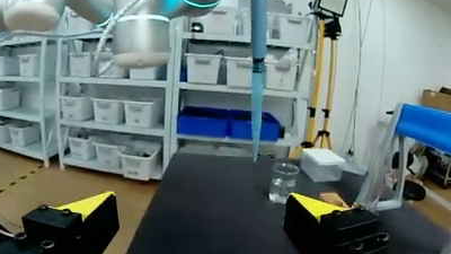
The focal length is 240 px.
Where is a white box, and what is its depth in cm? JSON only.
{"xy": [204, 66], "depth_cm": 186.0}
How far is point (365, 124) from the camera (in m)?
2.405
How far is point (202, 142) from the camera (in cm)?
242.6
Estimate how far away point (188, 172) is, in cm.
68.1
